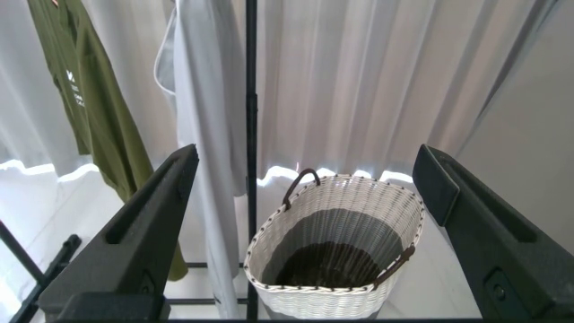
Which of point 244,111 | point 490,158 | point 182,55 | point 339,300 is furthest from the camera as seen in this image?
point 490,158

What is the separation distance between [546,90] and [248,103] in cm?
107.3

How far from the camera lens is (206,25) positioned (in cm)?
47.4

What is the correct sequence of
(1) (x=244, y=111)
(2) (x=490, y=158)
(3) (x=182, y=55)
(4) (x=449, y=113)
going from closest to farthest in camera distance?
1. (3) (x=182, y=55)
2. (1) (x=244, y=111)
3. (2) (x=490, y=158)
4. (4) (x=449, y=113)

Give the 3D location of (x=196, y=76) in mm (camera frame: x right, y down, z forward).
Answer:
(-152, -143, 489)

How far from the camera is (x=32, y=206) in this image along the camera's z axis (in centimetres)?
126.9

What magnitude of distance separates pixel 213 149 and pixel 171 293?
73.2 centimetres

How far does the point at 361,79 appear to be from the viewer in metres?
1.343

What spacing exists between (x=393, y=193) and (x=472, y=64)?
34.02 inches

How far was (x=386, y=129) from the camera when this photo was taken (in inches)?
59.55

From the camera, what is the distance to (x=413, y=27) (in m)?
1.235

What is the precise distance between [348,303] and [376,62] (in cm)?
105.8

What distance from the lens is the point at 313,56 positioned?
1.250 m

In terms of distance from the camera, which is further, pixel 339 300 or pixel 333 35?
pixel 333 35

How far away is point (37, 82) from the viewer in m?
1.222

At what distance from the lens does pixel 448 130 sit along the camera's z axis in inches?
59.60

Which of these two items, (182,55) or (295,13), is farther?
(295,13)

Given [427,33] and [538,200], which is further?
[427,33]

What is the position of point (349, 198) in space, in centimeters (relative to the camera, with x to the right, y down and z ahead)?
(20.2, 12.1, 93.2)

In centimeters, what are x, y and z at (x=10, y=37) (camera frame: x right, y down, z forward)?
(-108.5, -48.5, 111.5)

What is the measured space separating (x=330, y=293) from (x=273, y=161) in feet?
3.397

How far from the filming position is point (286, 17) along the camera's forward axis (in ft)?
3.770

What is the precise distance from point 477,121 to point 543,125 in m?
0.303
